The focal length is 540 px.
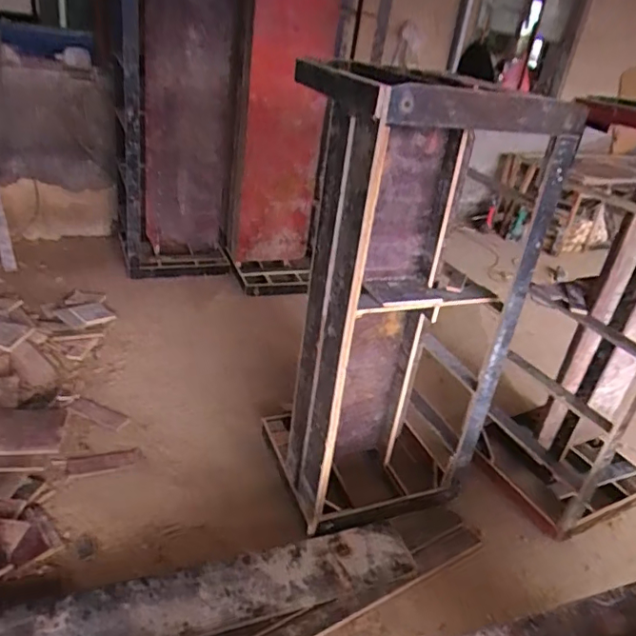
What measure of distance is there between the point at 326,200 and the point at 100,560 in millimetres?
1173

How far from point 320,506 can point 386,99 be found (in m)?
1.16

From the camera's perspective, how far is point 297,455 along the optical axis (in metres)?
1.74

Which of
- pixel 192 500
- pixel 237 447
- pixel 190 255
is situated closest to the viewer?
pixel 192 500

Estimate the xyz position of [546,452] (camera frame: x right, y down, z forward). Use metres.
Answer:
(0.790, 0.467, 1.886)

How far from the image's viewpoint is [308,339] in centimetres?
158.2

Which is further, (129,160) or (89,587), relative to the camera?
(129,160)

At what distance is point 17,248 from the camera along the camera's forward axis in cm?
252.4

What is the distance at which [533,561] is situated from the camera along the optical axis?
1.74m

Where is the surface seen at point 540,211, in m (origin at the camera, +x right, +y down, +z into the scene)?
(0.568, -0.271, 1.390)

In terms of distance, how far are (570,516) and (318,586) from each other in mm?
852

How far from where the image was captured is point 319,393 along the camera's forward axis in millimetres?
1575

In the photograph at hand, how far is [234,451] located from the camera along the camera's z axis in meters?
1.97

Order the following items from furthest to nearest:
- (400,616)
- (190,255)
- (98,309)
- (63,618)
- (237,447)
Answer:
1. (190,255)
2. (98,309)
3. (237,447)
4. (400,616)
5. (63,618)

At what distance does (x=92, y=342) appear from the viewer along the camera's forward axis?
222.8cm

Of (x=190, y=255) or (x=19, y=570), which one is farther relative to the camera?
(x=190, y=255)

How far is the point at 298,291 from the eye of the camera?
9.217 feet

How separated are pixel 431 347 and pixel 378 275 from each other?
0.43 metres

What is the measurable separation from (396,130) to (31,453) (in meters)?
1.50

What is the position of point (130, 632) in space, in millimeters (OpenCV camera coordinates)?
(-469, 789, 1364)

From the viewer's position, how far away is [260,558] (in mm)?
1587

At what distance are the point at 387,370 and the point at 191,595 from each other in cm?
87.1
